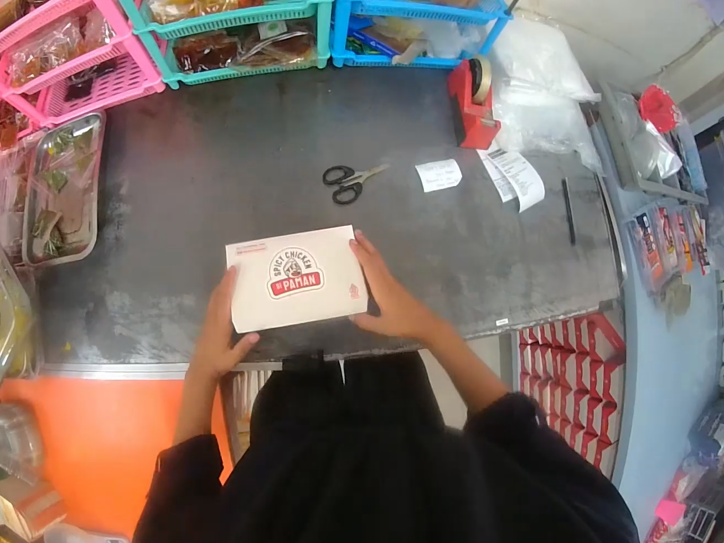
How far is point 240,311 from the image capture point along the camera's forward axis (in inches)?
16.27

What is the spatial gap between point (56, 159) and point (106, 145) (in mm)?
129

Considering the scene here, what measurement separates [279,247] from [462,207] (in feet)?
1.040

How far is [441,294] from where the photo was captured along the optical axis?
0.533 meters

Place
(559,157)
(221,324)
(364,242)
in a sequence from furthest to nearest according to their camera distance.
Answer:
(559,157), (364,242), (221,324)

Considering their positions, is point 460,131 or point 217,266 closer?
point 217,266

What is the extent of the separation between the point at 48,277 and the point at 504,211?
33.27 inches

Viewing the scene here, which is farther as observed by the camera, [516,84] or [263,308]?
[516,84]

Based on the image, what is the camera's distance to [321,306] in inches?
16.60

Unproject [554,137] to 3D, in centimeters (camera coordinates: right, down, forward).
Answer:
(42.0, -27.6, 60.0)

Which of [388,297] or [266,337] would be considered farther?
[266,337]

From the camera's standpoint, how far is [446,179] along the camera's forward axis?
0.562 m

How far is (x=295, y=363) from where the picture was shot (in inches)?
18.85

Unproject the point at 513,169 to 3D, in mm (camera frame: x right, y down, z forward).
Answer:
(289, -186, 571)

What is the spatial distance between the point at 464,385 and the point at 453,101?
49.1cm

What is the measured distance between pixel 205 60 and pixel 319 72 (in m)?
0.222

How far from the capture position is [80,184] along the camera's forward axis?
45.6cm

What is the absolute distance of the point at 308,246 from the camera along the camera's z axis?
446 millimetres

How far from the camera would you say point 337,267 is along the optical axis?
0.442 meters

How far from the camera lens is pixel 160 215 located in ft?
1.578

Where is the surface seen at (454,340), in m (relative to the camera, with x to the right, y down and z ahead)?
(0.118, 0.085, 0.412)

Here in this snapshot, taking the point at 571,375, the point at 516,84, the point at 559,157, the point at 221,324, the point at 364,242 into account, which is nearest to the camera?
the point at 221,324

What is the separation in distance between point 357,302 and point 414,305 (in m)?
0.072
